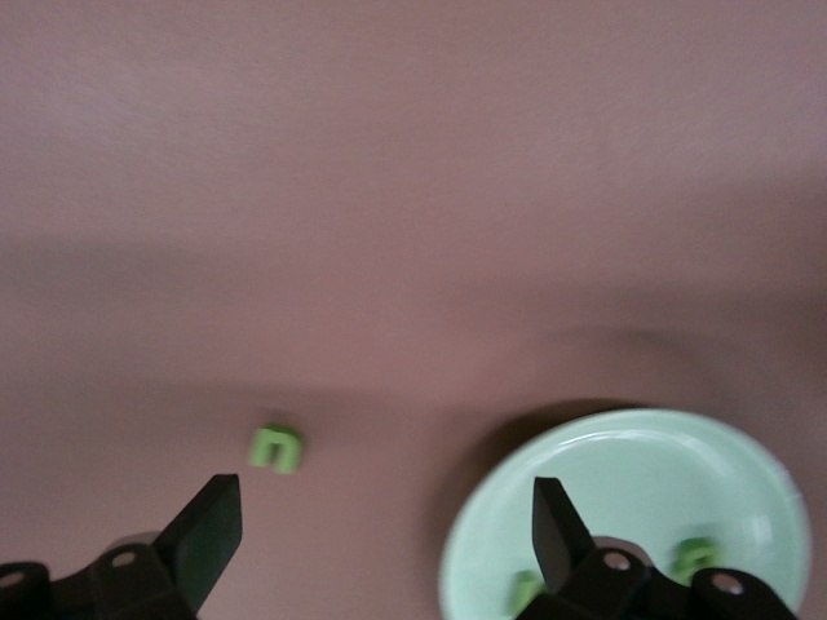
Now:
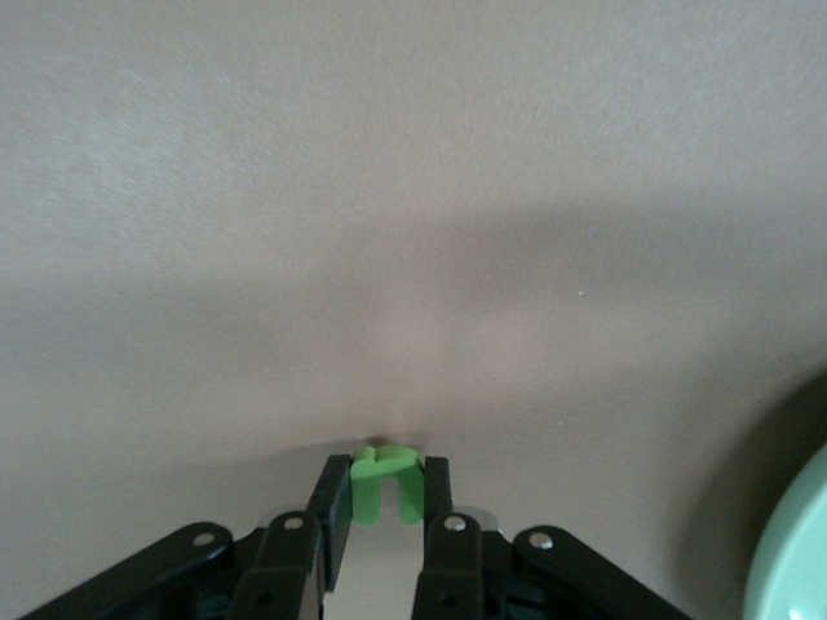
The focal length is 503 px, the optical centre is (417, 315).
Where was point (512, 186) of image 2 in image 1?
[360, 265]
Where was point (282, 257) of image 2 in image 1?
[216, 277]
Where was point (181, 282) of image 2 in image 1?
[152, 278]
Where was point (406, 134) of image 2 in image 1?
[303, 222]
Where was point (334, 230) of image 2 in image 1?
[250, 267]
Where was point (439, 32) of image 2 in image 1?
[332, 171]
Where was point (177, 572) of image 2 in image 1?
on the gripper
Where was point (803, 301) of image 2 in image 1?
[523, 367]
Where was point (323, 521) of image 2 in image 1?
on the gripper
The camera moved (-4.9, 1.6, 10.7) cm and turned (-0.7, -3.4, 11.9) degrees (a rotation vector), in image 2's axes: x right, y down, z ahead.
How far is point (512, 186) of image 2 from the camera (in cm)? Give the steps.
Same point in image 1: (360, 265)
Lens distortion: small
Corrected for the turn = (360, 265) rotated by (0.7, 3.4, -11.9) degrees = (380, 269)
Shift in x = 380 - 512 = -132 px
Pixels from centre = 380 - 417 = -37 px
Depth = (focal length * move right - pixels from centre * move ahead) / shift = (503 * (-4.9) - (-37) * 10.7) / (-132) = (-2464.7 - (-395.9)) / (-132) = -2068.8 / (-132) = 15.7 cm
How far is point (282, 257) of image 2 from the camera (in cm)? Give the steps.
Same point in image 1: (216, 277)
Lens distortion: small
Corrected for the turn = (216, 277) rotated by (0.7, 3.4, -11.9) degrees = (246, 310)
Shift in y = 310 - 257 = 53 px
Pixels from centre = 310 - 315 = -5 px
Depth = (focal length * move down - pixels from centre * move ahead) / shift = (503 * 1.6 - (-5) * 10.7) / 53 = (804.8 - (-53.5)) / 53 = 858.3 / 53 = 16.2 cm
